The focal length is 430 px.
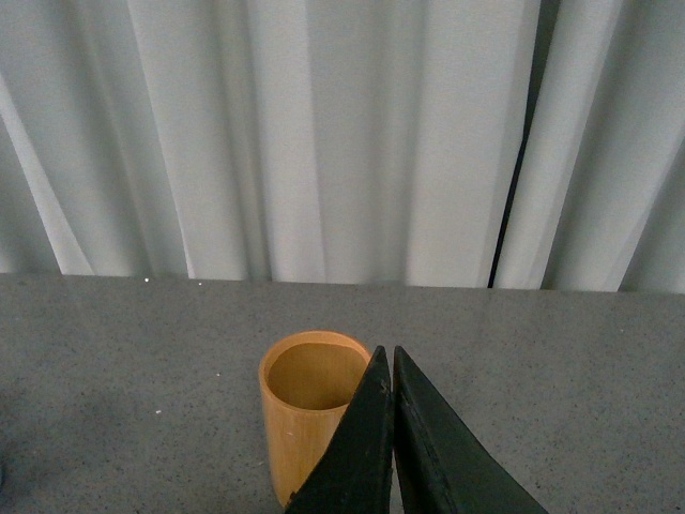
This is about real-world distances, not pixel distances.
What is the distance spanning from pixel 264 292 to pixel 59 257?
1.028 ft

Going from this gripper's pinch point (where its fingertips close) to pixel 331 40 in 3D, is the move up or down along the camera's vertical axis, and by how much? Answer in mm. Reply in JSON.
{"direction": "up", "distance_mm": 254}

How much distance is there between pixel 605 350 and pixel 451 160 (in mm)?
293

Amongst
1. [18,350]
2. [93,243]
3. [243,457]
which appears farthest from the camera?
[93,243]

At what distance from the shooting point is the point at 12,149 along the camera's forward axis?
1.852ft

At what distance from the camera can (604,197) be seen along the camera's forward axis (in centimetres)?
54.7

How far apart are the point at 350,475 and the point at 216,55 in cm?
51.2

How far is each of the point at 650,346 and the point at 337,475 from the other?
588 millimetres

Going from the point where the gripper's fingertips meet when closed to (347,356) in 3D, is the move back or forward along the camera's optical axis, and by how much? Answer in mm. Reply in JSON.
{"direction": "forward", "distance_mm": 224}

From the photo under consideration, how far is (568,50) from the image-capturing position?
0.444 m

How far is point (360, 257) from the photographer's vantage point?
0.616 metres

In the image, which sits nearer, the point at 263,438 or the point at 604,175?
the point at 263,438

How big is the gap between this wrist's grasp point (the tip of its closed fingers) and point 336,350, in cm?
23.1

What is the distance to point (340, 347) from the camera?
0.324 meters

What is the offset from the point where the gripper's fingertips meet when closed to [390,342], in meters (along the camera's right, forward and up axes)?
(0.049, 0.416, -0.074)

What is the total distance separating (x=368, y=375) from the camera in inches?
3.44

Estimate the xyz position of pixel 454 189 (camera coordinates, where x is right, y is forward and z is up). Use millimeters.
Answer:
(138, 532, 91)

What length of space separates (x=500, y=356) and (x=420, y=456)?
18.35 inches

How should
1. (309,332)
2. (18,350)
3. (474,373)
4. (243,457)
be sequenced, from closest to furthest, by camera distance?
(309,332), (243,457), (474,373), (18,350)

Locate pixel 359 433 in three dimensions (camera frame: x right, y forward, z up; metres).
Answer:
(0.003, 0.071, -0.029)

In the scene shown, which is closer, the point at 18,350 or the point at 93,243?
the point at 18,350

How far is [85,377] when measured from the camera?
465 mm

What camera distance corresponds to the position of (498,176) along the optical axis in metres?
0.521

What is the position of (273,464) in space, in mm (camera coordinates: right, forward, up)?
(-53, 319, -152)

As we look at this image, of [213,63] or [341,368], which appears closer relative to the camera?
[341,368]

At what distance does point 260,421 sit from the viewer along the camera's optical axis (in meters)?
0.415

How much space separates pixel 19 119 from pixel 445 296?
58.0 cm
